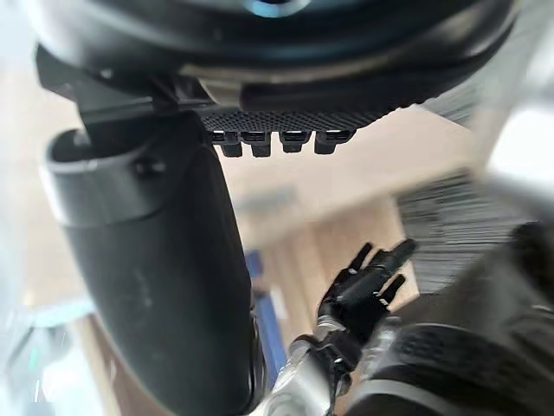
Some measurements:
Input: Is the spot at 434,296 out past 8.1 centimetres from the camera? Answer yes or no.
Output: Yes
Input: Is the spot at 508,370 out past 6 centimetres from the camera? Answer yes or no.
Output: Yes
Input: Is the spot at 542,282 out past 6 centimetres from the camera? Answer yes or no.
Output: Yes
